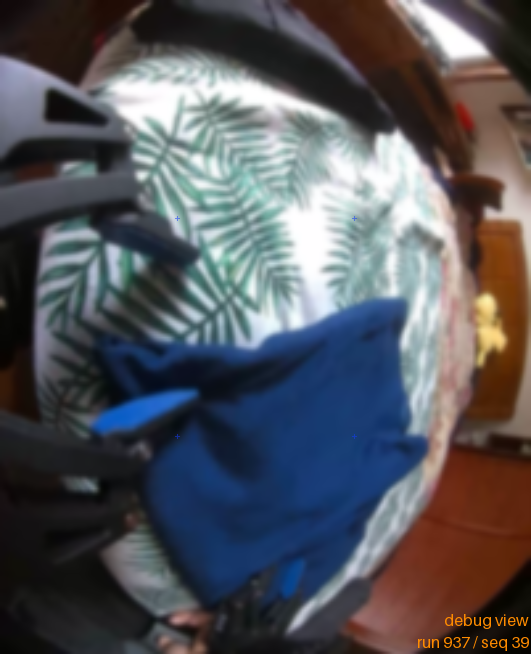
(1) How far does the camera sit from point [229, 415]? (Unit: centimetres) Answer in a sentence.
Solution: I'd say 12.1 centimeters.
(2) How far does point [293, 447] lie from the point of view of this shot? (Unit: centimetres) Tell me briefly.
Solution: 15.0 centimeters.
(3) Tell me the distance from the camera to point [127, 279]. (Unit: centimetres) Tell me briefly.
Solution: About 10.2 centimeters.
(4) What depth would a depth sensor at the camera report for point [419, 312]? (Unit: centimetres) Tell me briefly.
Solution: 42.8 centimeters from the camera.
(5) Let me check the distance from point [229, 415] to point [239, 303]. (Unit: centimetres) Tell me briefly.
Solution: Roughly 6.3 centimeters in a straight line.
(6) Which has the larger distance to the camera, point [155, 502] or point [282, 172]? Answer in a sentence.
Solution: Point [282, 172] lies farther out.
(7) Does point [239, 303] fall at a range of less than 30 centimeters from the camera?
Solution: yes
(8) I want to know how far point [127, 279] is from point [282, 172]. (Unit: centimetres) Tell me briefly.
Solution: Looks like 13.8 centimeters.
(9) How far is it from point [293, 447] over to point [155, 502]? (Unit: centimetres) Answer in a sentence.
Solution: The distance is about 9.3 centimeters.
